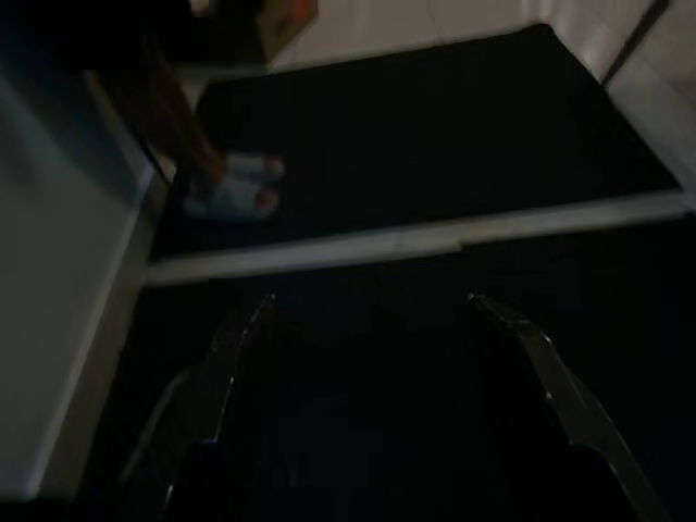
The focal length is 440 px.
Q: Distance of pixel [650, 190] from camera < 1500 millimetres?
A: yes
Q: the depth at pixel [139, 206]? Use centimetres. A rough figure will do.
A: ~114 centimetres
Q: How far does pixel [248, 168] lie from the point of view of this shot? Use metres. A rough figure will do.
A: ~1.19 metres
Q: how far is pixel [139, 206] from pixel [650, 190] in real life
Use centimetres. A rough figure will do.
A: ~124 centimetres
